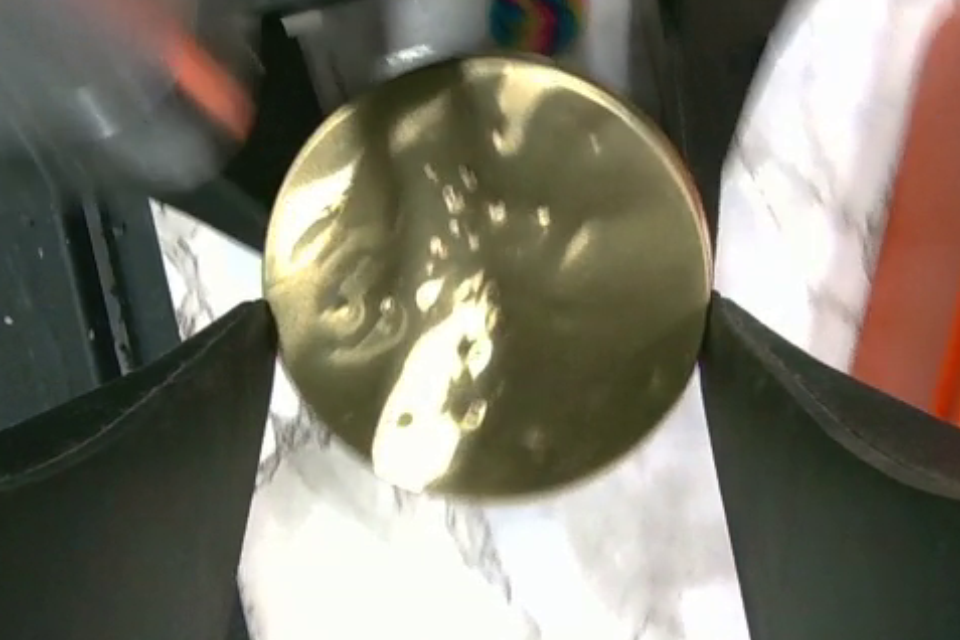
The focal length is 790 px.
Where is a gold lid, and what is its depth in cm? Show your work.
Pixel: (488, 256)
Edge pixels: (436, 67), (545, 490)
Span in the image = √((545 − 436)² + (490 − 67)²) = 437 px
True span ≈ 7.9 cm
Distance = focal length × true span / span in the image = 790 × 7.9 / 437 = 14.3 cm
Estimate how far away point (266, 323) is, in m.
0.14
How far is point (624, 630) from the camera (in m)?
0.22
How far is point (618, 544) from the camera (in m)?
0.22
